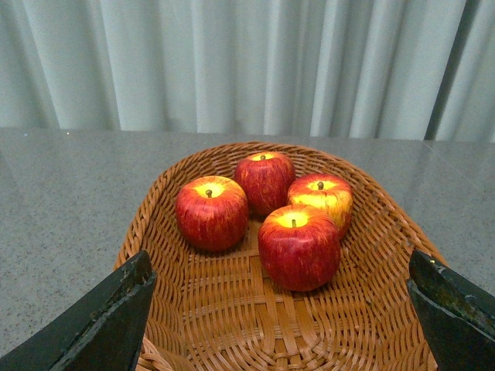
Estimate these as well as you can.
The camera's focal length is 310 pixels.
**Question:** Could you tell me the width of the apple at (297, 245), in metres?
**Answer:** Close to 0.067 m.

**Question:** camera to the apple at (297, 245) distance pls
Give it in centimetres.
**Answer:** Around 24.1 cm.

